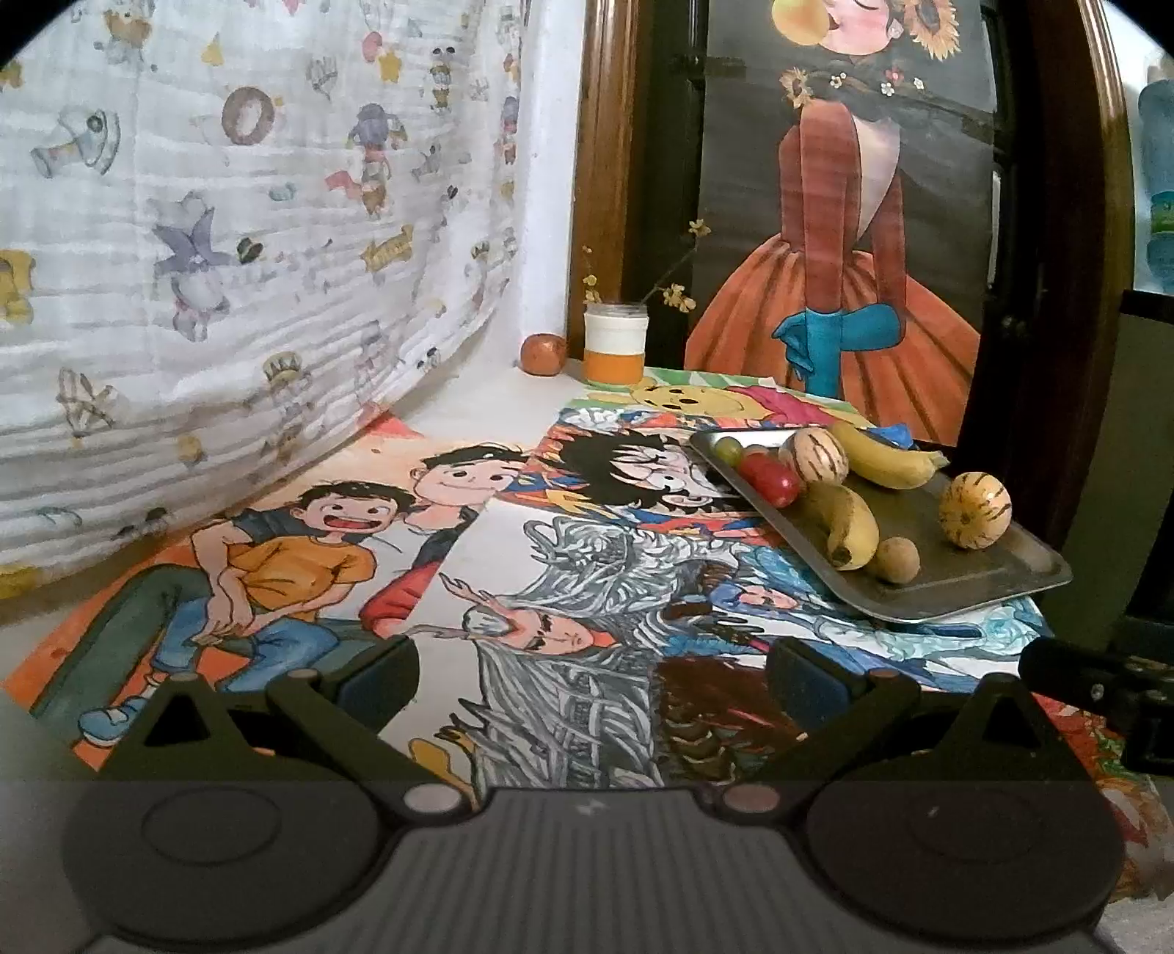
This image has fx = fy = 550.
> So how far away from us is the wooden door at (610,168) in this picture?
66.5 cm
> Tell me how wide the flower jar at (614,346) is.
7.7 cm
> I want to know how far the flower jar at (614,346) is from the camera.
66.5 cm
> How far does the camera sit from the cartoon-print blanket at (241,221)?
20.9 cm
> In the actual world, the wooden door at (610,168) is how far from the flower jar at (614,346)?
27.9 cm
